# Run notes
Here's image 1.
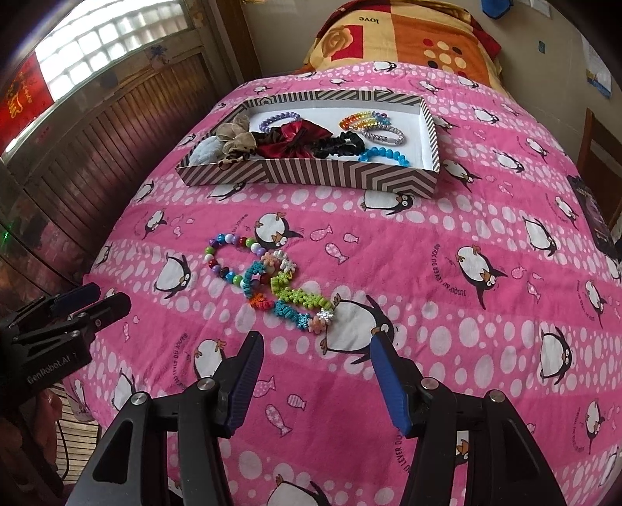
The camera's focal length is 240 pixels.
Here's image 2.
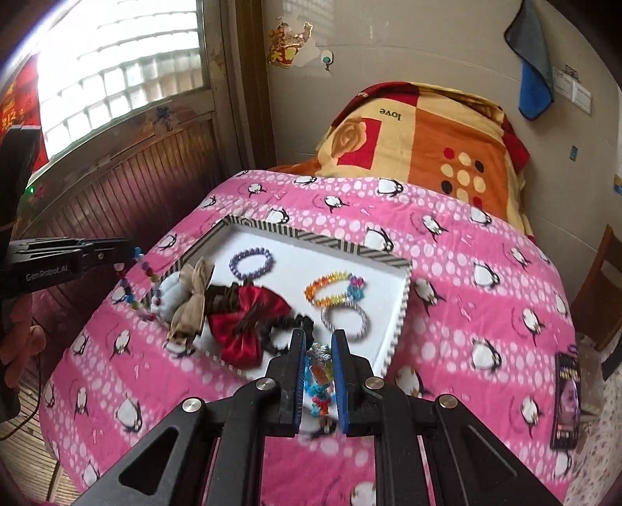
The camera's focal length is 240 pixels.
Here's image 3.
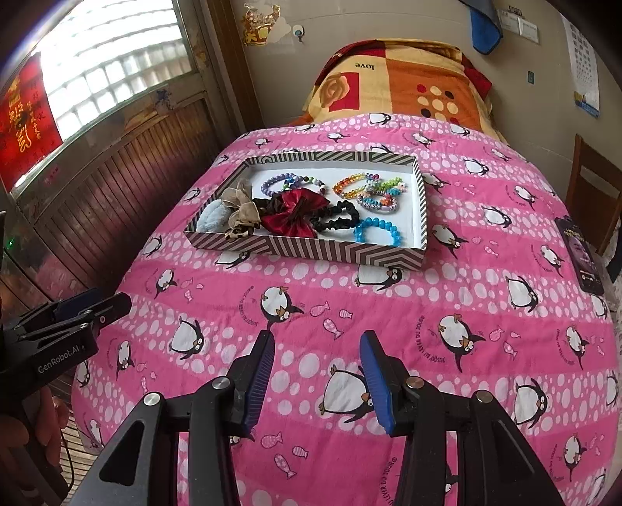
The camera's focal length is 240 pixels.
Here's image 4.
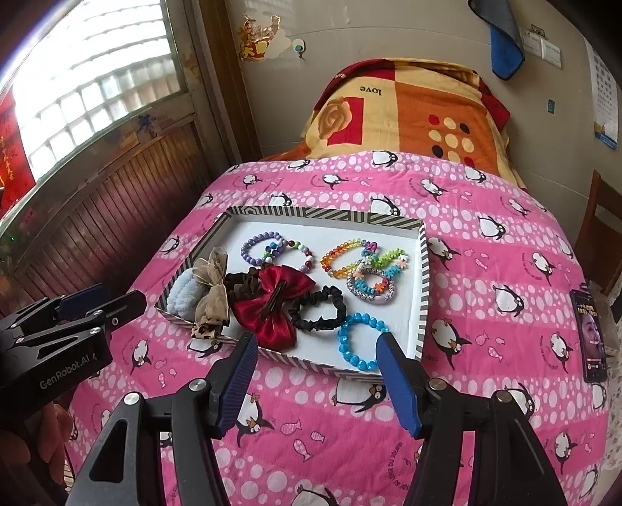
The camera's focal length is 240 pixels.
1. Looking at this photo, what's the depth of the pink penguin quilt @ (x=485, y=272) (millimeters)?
276 millimetres
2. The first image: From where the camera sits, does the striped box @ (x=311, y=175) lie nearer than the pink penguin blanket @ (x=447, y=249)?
no
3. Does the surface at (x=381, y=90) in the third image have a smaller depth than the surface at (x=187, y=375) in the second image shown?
no
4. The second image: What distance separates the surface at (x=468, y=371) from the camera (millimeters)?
231 millimetres
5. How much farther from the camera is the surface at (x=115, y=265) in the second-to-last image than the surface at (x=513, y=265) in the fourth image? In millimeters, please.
146 millimetres
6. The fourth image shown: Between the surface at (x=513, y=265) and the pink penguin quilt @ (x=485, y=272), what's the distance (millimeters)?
60 millimetres
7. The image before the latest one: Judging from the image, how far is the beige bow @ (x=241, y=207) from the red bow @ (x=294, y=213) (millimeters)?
72 millimetres
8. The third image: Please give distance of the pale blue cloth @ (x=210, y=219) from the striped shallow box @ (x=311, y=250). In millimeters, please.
151 millimetres
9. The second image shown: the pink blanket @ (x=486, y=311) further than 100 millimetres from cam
yes
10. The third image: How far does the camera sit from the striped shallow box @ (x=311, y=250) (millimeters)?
269 millimetres
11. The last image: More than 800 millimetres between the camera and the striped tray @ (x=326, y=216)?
no
